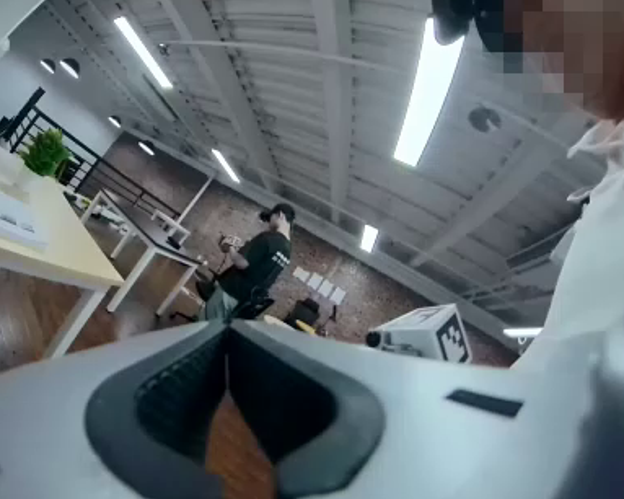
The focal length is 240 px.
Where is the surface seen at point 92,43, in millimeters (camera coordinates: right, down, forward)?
(-4047, -4020, 2423)

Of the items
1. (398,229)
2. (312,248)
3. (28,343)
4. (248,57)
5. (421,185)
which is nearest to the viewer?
(28,343)

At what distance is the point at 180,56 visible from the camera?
2.53 metres

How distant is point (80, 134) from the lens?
3298 millimetres

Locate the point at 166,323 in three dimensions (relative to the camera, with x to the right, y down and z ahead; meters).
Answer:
(-1.449, 0.843, 2.277)

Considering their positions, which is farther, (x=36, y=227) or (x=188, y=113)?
(x=188, y=113)

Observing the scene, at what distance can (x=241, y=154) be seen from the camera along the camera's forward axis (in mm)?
4466

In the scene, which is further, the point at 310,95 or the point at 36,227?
the point at 310,95

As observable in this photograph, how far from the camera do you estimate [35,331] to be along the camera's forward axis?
31.07 inches

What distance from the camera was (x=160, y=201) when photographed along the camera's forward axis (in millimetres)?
4351

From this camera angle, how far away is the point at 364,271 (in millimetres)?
5138

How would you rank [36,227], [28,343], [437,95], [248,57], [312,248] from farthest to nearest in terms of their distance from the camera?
[312,248]
[248,57]
[437,95]
[28,343]
[36,227]

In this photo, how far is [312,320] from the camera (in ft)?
15.28

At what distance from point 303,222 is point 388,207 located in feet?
5.75

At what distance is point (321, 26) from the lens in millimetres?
1348

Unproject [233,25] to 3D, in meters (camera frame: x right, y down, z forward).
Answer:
(-0.656, -2.336, 1.837)

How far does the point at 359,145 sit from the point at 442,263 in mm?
2326

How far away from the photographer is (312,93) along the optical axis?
248.1 centimetres

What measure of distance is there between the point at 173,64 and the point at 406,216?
4.47m

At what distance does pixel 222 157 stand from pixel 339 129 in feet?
9.06

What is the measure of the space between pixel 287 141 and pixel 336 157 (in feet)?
3.51

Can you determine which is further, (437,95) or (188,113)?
(188,113)

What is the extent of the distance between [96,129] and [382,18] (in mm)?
5740
